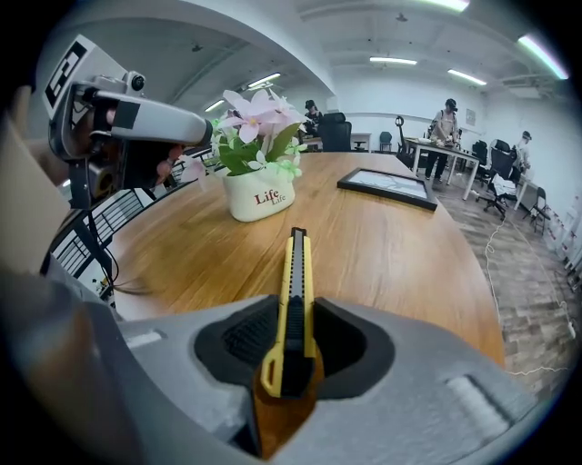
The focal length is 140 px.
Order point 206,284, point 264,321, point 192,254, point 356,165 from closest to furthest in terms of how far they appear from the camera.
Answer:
point 264,321 < point 206,284 < point 192,254 < point 356,165

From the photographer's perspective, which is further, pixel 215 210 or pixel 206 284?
pixel 215 210

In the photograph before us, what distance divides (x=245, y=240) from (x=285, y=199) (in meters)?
0.10

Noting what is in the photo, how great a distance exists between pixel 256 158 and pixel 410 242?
234 mm

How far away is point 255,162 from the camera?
0.587ft

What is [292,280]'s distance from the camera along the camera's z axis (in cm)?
11.7

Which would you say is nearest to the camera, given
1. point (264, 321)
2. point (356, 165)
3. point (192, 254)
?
point (264, 321)

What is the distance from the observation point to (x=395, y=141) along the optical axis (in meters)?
3.71

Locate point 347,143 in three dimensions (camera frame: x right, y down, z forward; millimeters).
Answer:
(815, -1289, 1817)

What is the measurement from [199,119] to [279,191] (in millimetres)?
158

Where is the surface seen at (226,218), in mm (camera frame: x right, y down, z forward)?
(-133, -20, 255)

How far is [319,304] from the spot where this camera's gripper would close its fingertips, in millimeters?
30

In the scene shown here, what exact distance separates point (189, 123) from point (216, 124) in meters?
0.07

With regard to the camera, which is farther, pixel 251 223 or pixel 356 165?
pixel 356 165

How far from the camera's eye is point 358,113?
3.63 meters

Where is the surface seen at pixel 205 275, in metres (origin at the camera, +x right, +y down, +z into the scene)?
(-0.110, 0.058, 0.147)

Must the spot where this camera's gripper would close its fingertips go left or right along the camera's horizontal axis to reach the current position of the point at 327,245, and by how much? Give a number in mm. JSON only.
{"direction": "right", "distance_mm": 48}

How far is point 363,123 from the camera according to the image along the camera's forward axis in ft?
12.51

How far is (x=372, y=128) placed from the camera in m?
3.79

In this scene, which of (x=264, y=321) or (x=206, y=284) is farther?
(x=206, y=284)

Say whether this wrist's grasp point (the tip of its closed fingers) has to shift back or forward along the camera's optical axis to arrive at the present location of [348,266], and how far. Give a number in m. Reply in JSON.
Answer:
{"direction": "forward", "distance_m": 0.029}

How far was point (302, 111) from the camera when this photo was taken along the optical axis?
405.9 centimetres

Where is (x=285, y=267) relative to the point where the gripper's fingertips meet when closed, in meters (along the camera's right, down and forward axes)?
(-0.001, -0.016, 0.019)

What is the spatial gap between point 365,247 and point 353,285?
0.06m

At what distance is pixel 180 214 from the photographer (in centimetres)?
31.6

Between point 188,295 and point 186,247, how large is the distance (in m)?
0.10

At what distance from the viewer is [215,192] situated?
1.360 feet
